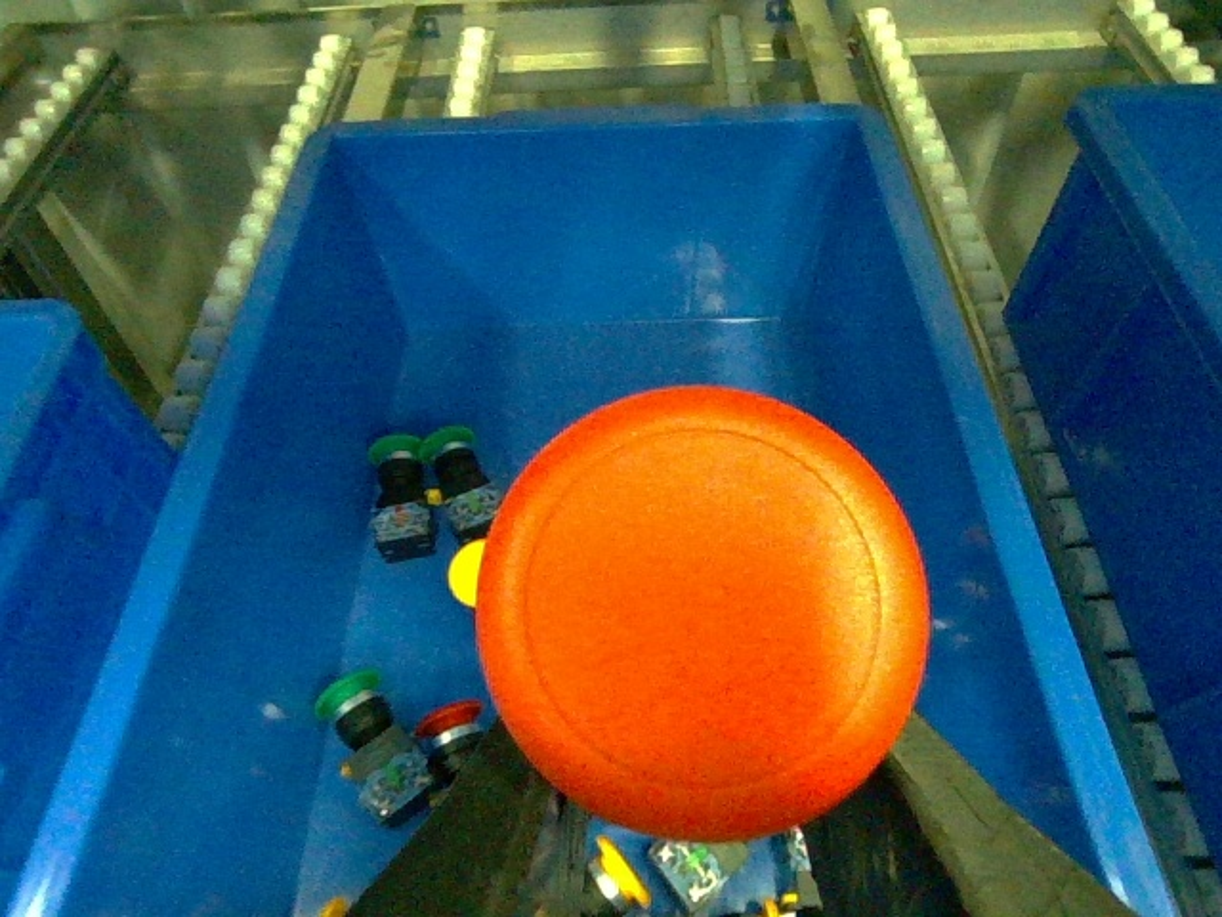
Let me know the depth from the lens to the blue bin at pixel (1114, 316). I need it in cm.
44.1 centimeters.

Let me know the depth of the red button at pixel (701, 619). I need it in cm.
6.3 centimeters.

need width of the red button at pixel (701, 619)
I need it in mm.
39 millimeters.

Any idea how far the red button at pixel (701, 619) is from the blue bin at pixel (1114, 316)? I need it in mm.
485 millimeters.

